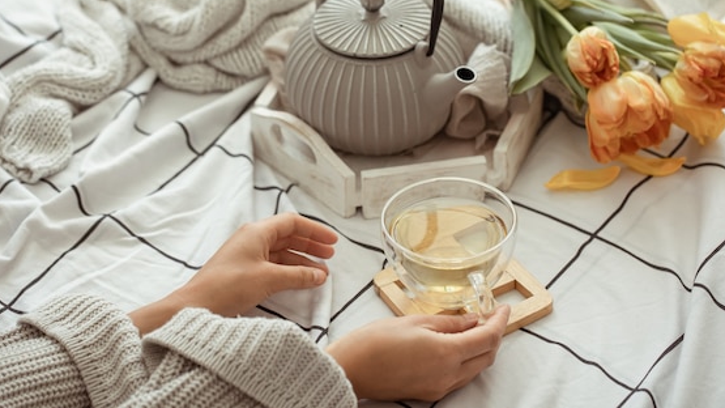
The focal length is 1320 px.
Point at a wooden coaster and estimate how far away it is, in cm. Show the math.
Position in the image: (504, 285)
Opposite edges: (379, 293), (551, 298)
Apparent size = √((551 - 379)² + (298 - 293)²) = 172 px
True size ≈ 14.0 cm
Distance from the camera = focal length · true size / apparent size = 1320 · 14.0 / 172 = 107.4 cm
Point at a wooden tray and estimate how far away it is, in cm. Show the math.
Position in the image: (384, 171)
Opposite edges: (256, 156), (528, 151)
Apparent size = √((528 - 256)² + (156 - 151)²) = 272 px
True size ≈ 24.1 cm
Distance from the camera = focal length · true size / apparent size = 1320 · 24.1 / 272 = 117.0 cm
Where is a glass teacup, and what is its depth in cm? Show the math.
Position in the image: (450, 241)
Opposite edges: (409, 186), (494, 307)
Apparent size = √((494 - 409)² + (307 - 186)²) = 148 px
True size ≈ 11.8 cm
Distance from the camera = focal length · true size / apparent size = 1320 · 11.8 / 148 = 105.2 cm
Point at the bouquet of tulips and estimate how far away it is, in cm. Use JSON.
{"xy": [613, 60], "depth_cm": 110.9}
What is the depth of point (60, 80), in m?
1.245
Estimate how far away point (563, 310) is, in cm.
106.2
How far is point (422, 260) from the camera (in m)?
1.016
